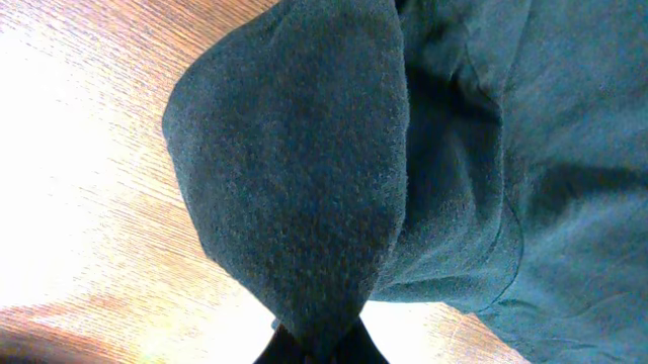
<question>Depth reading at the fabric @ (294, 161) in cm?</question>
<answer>~9.5 centimetres</answer>
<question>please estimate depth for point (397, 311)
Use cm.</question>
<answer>~21.2 centimetres</answer>
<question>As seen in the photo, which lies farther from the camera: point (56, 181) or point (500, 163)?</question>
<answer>point (500, 163)</answer>
